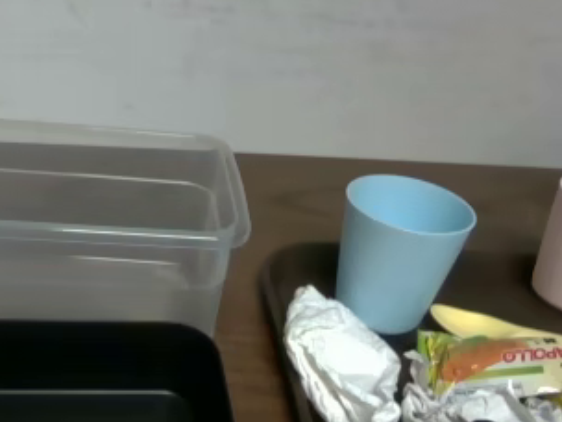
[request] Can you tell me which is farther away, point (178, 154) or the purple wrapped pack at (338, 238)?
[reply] No purple wrapped pack in view, so I can't say.
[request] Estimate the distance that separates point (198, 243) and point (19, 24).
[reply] They're about 363 mm apart.
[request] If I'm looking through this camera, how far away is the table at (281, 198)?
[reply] It's 551 mm away.
